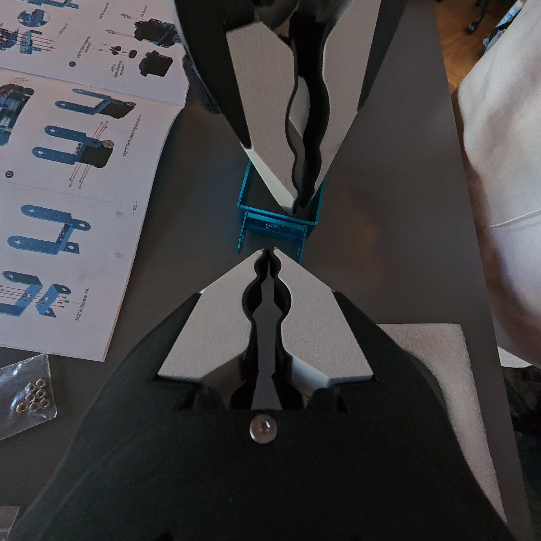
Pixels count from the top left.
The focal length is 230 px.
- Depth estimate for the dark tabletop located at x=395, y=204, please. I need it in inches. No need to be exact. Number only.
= 7
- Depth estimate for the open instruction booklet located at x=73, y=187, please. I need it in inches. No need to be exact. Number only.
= 6
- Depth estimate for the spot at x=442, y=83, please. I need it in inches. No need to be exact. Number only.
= 9
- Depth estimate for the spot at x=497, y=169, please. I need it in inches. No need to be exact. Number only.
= 8
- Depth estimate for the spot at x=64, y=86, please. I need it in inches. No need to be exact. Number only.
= 7
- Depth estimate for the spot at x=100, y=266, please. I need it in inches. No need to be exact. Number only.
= 6
